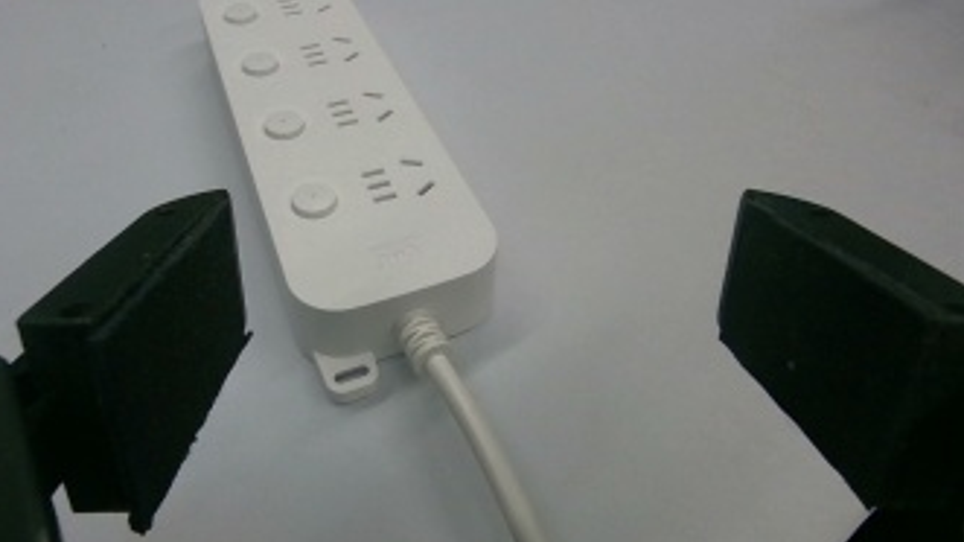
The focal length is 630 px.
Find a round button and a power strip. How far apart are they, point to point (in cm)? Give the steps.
Round button: pixel (313, 202), depth ≈ 20.4 cm
Power strip: pixel (382, 231), depth ≈ 19.9 cm
Gap across the image ≈ 2.5 cm
Depth gap = 20.4 − 19.9 = 0.5 cm
Distance = √(gap across the image² + depth gap²) = √(2.5² + 0.5²) = 2.5 cm
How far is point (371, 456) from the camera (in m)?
0.18
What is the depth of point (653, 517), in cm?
16.9
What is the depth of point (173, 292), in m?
0.08
